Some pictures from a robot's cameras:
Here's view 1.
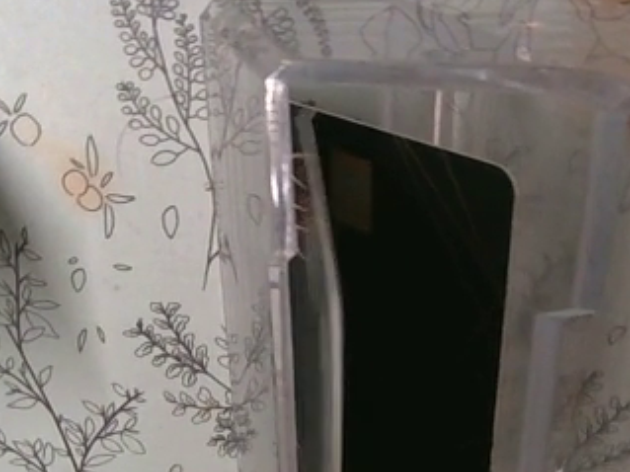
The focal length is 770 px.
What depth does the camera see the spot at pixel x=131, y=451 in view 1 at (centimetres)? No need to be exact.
The depth at the spot at pixel x=131, y=451 in view 1 is 17 centimetres.
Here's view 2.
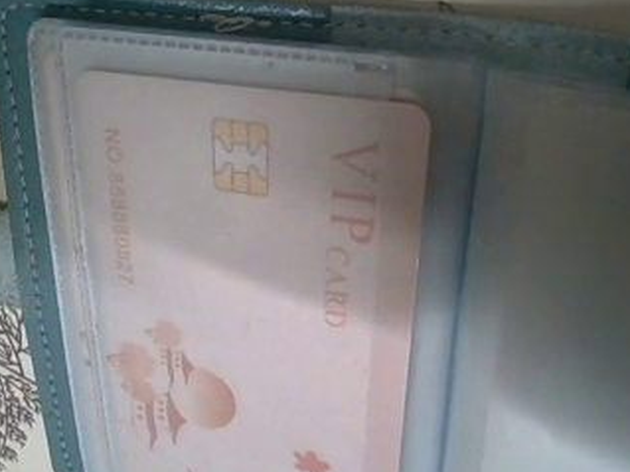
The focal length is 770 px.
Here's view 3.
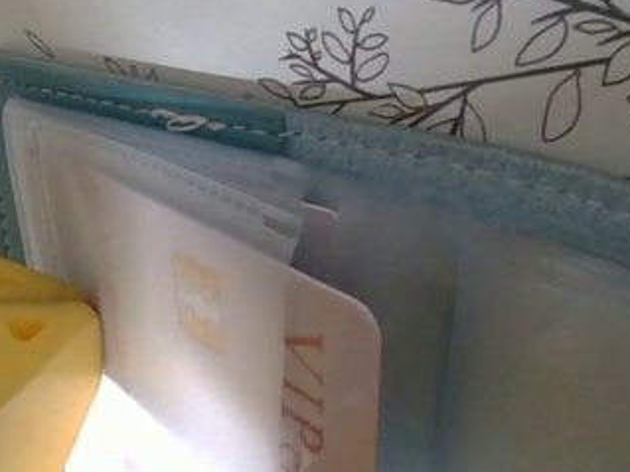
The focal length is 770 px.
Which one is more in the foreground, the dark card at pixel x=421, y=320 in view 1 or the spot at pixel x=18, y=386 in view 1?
Between the dark card at pixel x=421, y=320 in view 1 and the spot at pixel x=18, y=386 in view 1, the lens is nearest to the dark card at pixel x=421, y=320 in view 1.
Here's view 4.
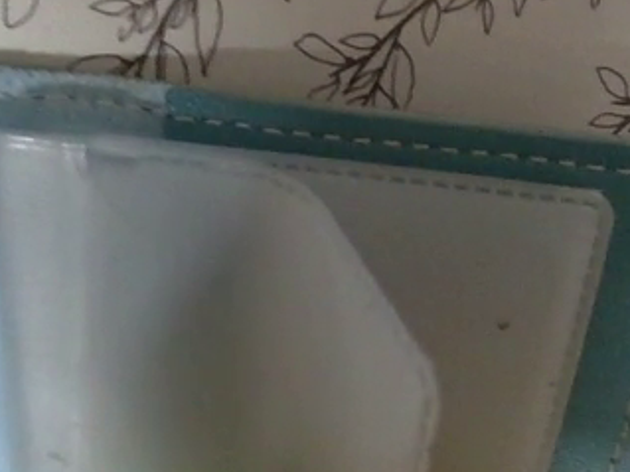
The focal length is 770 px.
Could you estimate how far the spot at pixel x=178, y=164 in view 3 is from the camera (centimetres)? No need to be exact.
The distance from the camera to the spot at pixel x=178, y=164 in view 3 is 9 centimetres.
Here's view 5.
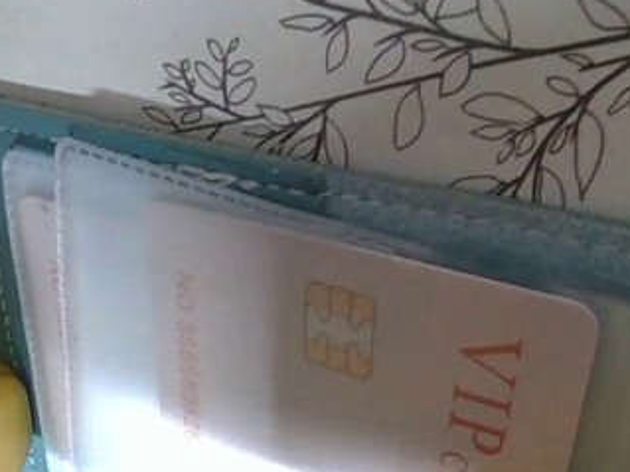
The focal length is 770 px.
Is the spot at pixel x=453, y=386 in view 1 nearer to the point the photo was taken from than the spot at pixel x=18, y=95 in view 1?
Yes.
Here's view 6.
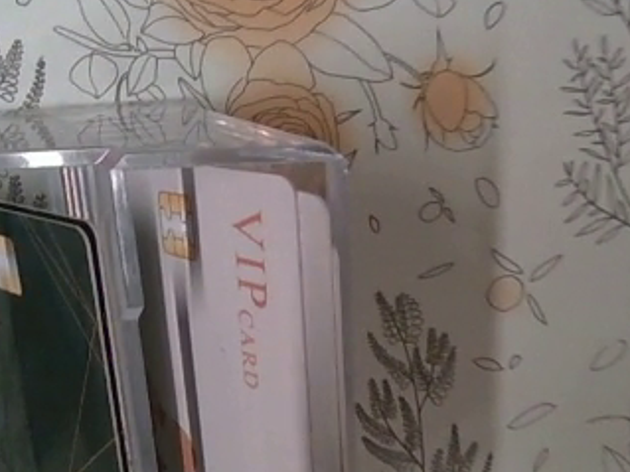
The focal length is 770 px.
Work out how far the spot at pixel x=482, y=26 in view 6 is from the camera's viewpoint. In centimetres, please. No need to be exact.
The depth of the spot at pixel x=482, y=26 in view 6 is 17 centimetres.
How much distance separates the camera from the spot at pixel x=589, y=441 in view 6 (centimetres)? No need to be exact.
The distance from the camera to the spot at pixel x=589, y=441 in view 6 is 20 centimetres.
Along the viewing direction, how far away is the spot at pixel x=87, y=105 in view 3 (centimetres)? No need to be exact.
Relative to the camera, the spot at pixel x=87, y=105 in view 3 sits at a depth of 11 centimetres.
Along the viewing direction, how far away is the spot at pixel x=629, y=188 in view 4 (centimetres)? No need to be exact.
The range from the camera to the spot at pixel x=629, y=188 in view 4 is 8 centimetres.
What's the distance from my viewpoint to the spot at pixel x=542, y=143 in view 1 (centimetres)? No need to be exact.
The z-distance from the camera to the spot at pixel x=542, y=143 in view 1 is 13 centimetres.
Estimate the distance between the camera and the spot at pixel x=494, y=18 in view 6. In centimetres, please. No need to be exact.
Looking through the camera, the spot at pixel x=494, y=18 in view 6 is about 17 centimetres away.
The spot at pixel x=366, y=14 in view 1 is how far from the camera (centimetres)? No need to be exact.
The spot at pixel x=366, y=14 in view 1 lies at roughly 11 centimetres from the camera.
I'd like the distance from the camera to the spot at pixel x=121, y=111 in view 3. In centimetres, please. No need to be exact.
The z-distance from the camera to the spot at pixel x=121, y=111 in view 3 is 10 centimetres.
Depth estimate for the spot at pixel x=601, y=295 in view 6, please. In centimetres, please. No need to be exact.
In camera coordinates, the spot at pixel x=601, y=295 in view 6 has a depth of 19 centimetres.
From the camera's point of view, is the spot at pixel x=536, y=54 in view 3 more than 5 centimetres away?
Yes.
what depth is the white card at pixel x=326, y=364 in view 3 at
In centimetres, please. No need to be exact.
The range from the camera to the white card at pixel x=326, y=364 in view 3 is 8 centimetres.
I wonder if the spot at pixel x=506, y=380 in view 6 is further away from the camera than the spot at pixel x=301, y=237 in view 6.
Yes.
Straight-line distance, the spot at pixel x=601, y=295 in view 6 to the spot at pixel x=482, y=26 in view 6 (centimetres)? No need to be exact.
The direct distance between the spot at pixel x=601, y=295 in view 6 and the spot at pixel x=482, y=26 in view 6 works out to 7 centimetres.
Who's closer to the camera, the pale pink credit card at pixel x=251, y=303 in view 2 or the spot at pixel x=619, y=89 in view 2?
The nearer to the camera, of the pale pink credit card at pixel x=251, y=303 in view 2 and the spot at pixel x=619, y=89 in view 2, is the spot at pixel x=619, y=89 in view 2.
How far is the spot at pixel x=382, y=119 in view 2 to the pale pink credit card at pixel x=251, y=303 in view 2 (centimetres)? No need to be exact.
The distance separating the spot at pixel x=382, y=119 in view 2 and the pale pink credit card at pixel x=251, y=303 in view 2 is roughly 4 centimetres.
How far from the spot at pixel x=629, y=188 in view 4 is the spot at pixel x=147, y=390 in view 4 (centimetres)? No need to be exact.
The spot at pixel x=147, y=390 in view 4 and the spot at pixel x=629, y=188 in view 4 are 6 centimetres apart.
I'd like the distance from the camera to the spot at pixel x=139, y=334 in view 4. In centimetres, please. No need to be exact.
The spot at pixel x=139, y=334 in view 4 lies at roughly 9 centimetres from the camera.
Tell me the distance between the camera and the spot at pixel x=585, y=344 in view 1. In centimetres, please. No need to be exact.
Seen from the camera, the spot at pixel x=585, y=344 in view 1 lies at a depth of 15 centimetres.
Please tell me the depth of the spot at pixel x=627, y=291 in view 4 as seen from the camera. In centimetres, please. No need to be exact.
From where the picture was taken, the spot at pixel x=627, y=291 in view 4 is about 8 centimetres away.
